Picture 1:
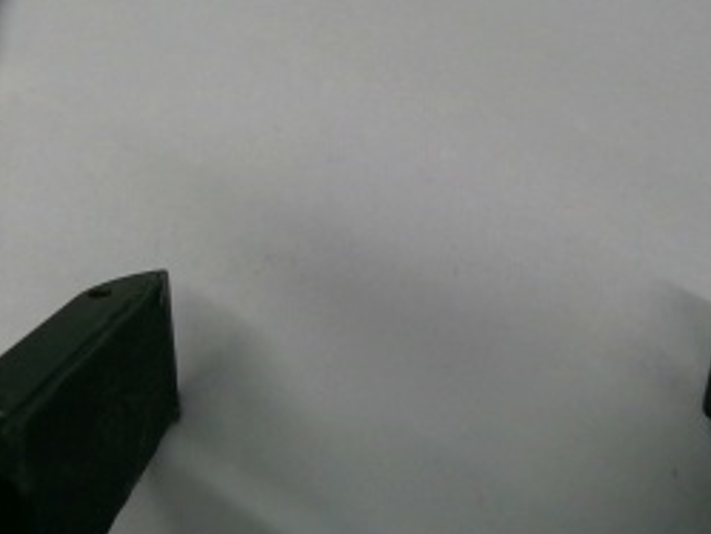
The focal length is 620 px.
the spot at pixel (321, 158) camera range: 12.0 centimeters
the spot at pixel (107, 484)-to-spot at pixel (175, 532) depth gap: 2.1 centimeters
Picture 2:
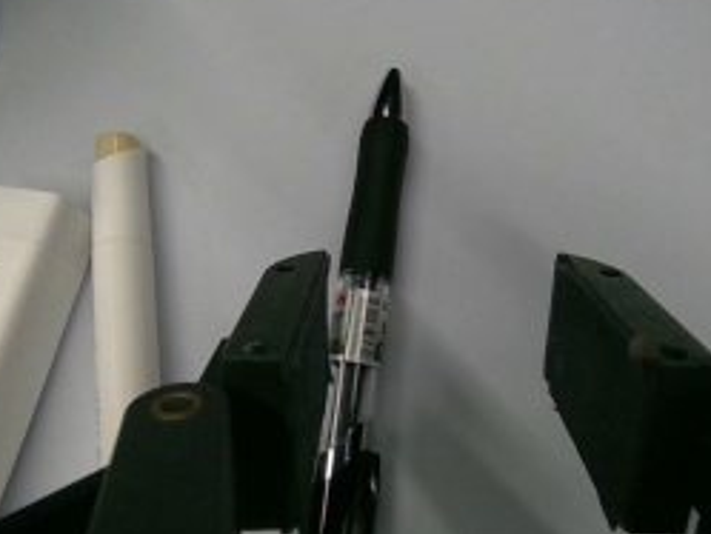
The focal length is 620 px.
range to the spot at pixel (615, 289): 8.4 centimeters
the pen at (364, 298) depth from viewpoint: 12.8 centimeters
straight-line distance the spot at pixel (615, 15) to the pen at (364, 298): 10.2 centimeters
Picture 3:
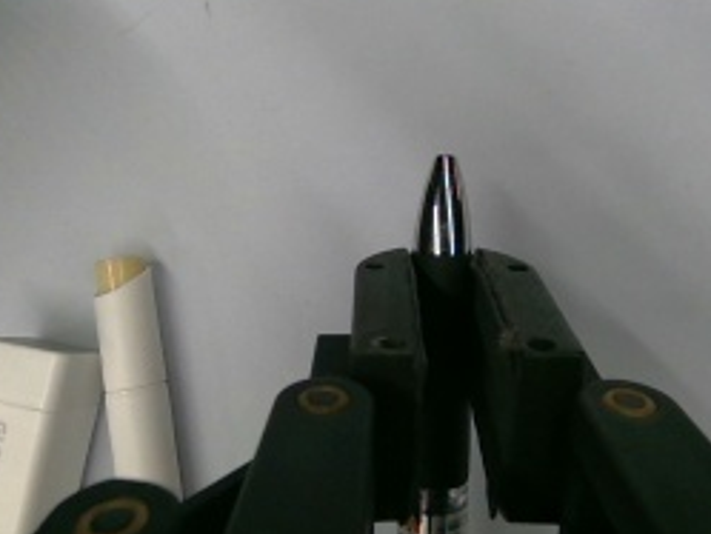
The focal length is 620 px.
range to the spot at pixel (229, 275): 14.2 centimeters
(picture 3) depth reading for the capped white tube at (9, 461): 12.3 centimeters
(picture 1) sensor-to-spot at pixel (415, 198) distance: 11.6 centimeters
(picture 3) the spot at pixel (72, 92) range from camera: 14.9 centimeters
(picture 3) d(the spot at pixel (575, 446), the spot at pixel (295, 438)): 3.1 centimeters
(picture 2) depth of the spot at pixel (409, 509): 12.3 centimeters
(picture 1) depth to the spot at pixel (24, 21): 14.0 centimeters
